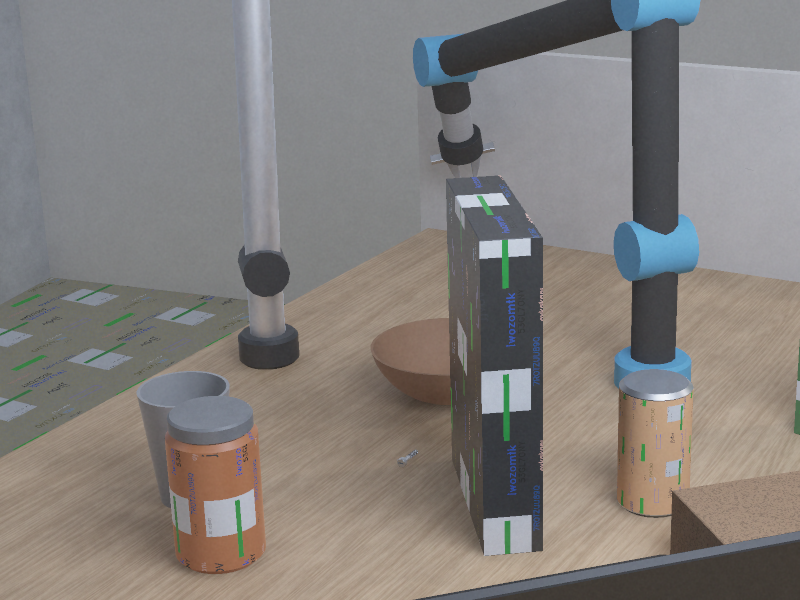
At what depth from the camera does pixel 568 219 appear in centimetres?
210.4

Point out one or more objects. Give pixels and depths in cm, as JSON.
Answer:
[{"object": "box", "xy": [496, 362], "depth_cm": 125.7}, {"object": "jar", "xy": [215, 484], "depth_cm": 126.9}]

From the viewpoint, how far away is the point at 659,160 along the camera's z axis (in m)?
1.551

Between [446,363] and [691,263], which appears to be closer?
[691,263]

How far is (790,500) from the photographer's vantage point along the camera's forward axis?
126.4cm

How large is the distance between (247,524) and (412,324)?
46.9cm

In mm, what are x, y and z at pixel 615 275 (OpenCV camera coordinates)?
(285, -32, 2004)

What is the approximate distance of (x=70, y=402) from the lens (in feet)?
12.564

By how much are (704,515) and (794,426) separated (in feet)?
1.062

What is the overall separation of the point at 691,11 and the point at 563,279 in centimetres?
55.4

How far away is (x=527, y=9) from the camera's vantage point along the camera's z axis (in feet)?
12.744

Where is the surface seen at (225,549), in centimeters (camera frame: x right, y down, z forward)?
(-14.9, 21.3, 129.1)

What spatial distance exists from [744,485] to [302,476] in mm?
430

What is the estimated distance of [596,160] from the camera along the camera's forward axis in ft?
6.737

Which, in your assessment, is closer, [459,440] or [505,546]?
[505,546]

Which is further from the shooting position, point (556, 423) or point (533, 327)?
point (556, 423)

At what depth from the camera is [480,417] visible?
1281mm

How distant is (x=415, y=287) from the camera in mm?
1985
